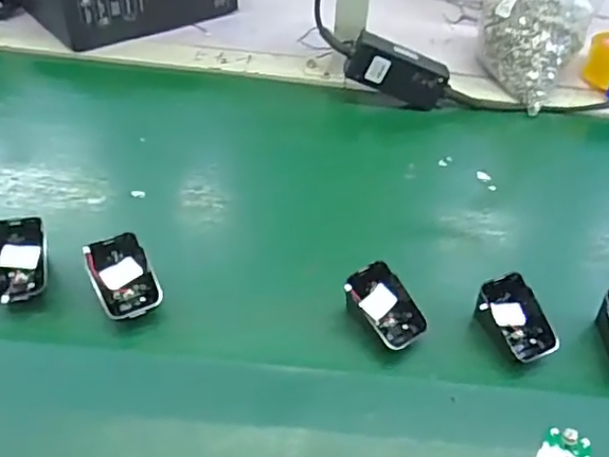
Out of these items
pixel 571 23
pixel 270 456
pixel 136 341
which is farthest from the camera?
pixel 571 23

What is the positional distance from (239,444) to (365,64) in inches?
17.23

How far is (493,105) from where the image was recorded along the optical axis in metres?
0.75

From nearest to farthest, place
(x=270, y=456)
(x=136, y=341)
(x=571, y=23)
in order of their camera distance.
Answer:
(x=270, y=456) → (x=136, y=341) → (x=571, y=23)

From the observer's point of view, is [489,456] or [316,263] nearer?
[489,456]

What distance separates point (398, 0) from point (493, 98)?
11.04 inches

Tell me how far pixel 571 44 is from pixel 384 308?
0.47 m

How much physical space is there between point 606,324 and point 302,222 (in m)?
0.40

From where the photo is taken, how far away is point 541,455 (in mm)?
415

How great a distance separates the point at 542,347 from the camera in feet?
1.58

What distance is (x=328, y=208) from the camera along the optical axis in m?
0.80

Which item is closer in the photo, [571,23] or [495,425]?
[495,425]

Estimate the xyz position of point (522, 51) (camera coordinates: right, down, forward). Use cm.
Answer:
(26.1, -21.2, 72.2)

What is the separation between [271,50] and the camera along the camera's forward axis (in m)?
0.82

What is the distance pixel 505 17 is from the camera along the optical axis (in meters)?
0.72

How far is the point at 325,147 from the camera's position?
2.551 feet

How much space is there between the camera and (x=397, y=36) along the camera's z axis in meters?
0.85

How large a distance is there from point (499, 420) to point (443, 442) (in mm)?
49

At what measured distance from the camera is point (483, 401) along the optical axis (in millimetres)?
452

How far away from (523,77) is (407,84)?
15.0 centimetres

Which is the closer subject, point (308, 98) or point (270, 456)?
point (270, 456)

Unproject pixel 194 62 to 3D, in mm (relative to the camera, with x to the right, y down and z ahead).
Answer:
(-135, -206, 772)

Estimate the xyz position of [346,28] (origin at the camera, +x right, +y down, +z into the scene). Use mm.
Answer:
(49, -231, 708)
